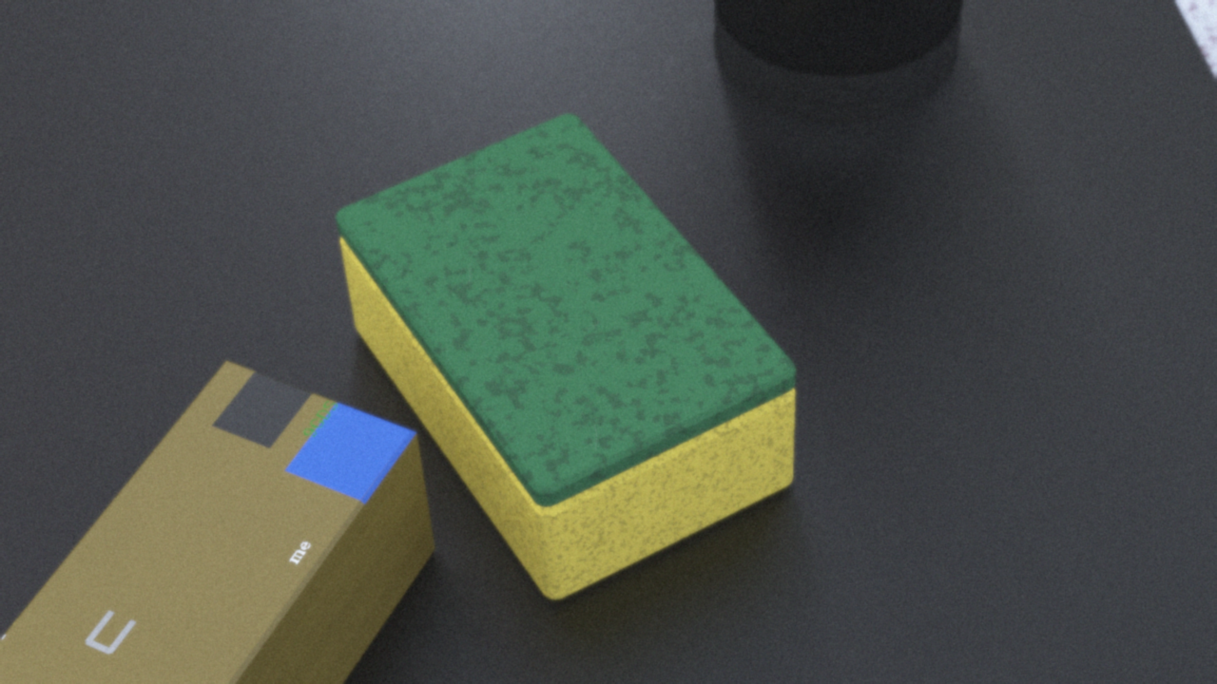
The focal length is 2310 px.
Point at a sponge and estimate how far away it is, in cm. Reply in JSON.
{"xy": [569, 352], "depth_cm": 45.6}
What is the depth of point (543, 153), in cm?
49.5
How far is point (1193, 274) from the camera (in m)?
0.514
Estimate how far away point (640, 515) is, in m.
0.455
